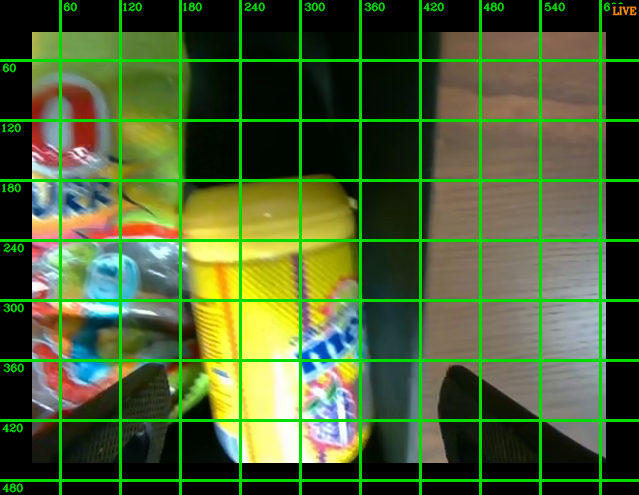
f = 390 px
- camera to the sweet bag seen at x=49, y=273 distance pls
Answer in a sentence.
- Its depth is about 12.6 centimetres.
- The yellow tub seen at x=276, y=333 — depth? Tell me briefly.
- 11.4 centimetres or so.
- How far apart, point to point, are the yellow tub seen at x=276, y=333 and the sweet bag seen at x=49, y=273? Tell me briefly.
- About 8.1 centimetres apart.
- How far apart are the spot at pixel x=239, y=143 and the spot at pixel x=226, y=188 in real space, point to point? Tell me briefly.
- About 4.0 centimetres.
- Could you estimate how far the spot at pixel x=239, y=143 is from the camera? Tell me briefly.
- 14.9 centimetres.
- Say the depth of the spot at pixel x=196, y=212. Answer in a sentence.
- That's 11.6 centimetres.
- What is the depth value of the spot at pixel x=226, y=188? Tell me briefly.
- 11.6 centimetres or so.
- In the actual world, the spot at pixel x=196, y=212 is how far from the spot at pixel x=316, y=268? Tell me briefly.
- approx 4.0 centimetres
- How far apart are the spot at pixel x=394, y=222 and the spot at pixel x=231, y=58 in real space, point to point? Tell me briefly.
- approx 8.6 centimetres
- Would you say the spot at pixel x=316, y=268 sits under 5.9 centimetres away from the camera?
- nope
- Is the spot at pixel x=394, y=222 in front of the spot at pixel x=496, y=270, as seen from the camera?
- yep
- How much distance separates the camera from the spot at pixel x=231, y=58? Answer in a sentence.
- It's roughly 13.8 centimetres from the lens.
